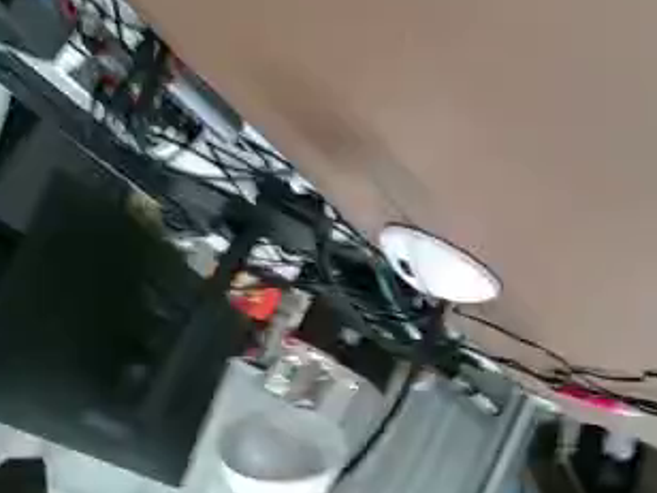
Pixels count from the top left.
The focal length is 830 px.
### depth from camera for the spot at column 613, row 248
In centimetres, please. Leave out the unit.
62.5

### What's the distance to the spot at column 538, row 299 from the camera position, in centimetres? Leave out the unit.
84.4

### Could you estimate how far the spot at column 638, row 90 is from the camera, in centimetres? Leave out the unit.
42.0

### Give the depth of the spot at column 152, row 342 relative to the camera. In centimetres, please. Leave out the unit.
110.6

### At what distance from the camera does the spot at column 26, row 293 appear, in centimetres? Leave out the unit.
93.1

### depth of the spot at column 589, row 342
In centimetres, please. Leave out the unit.
89.7

